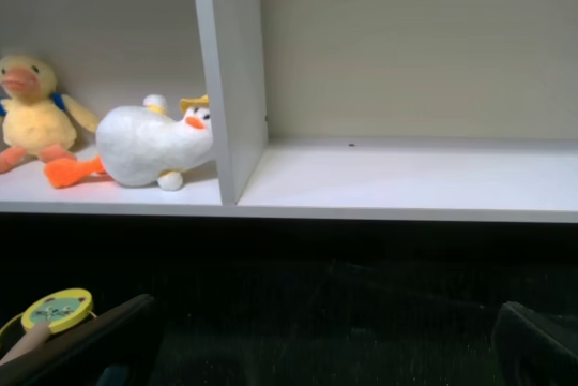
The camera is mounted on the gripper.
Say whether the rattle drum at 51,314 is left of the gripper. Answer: yes
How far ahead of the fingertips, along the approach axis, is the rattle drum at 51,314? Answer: 5.3 in
